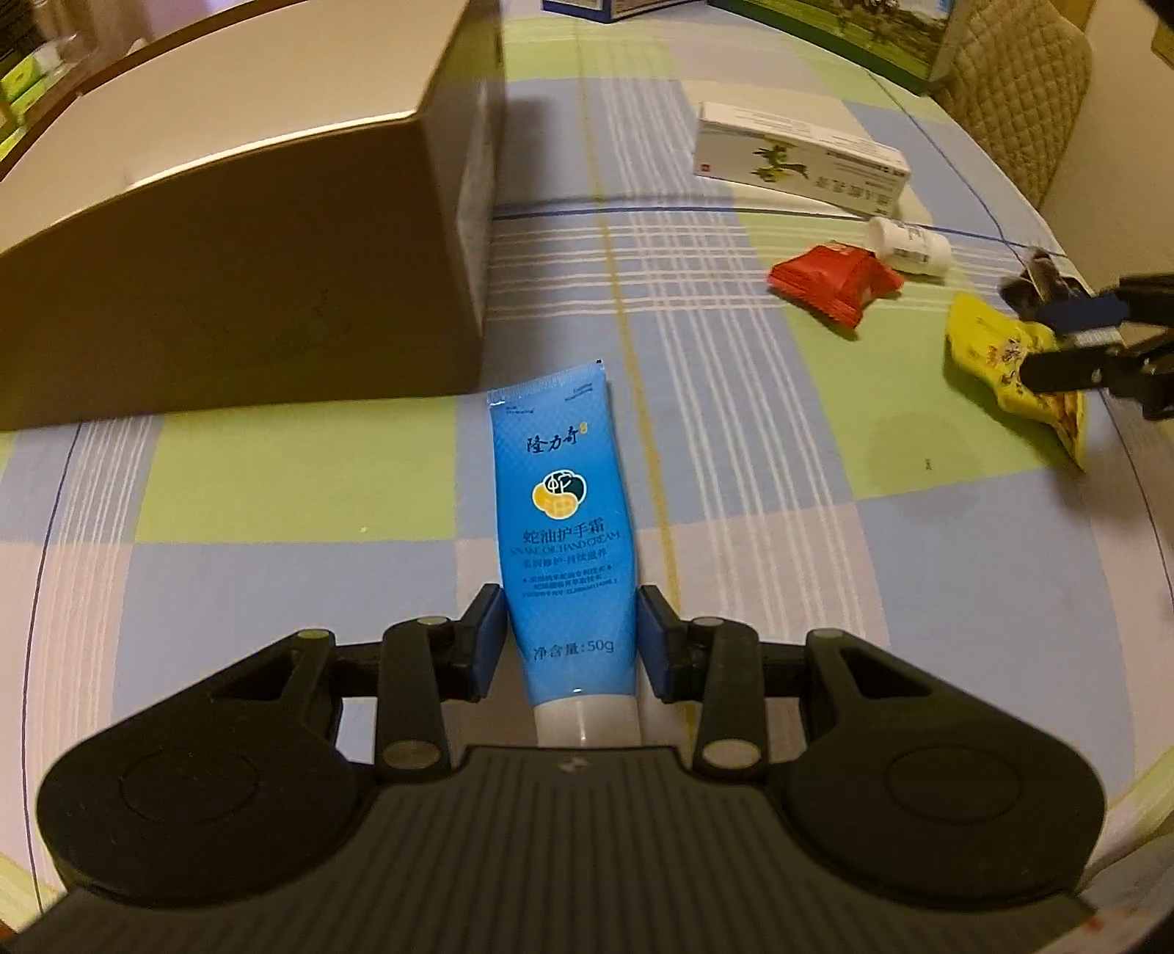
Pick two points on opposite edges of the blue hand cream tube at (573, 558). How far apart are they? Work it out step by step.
Actual span ≈ 3.8 cm
Edges: (501, 567), (633, 552)
Span in pixels = √((633 − 501)² + (567 − 552)²) = 133 px
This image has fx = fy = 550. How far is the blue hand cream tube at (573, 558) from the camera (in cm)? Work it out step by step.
Distance from the camera = focal length × actual span ÷ span in pixels = 550 × 3.8 ÷ 133 = 15.7 cm
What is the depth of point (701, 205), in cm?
26.4
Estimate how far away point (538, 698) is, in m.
0.136
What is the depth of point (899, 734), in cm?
5.6
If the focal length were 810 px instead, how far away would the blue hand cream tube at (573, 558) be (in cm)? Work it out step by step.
Distance from the camera = focal length × actual span ÷ span in pixels = 810 × 3.8 ÷ 133 = 23.1 cm
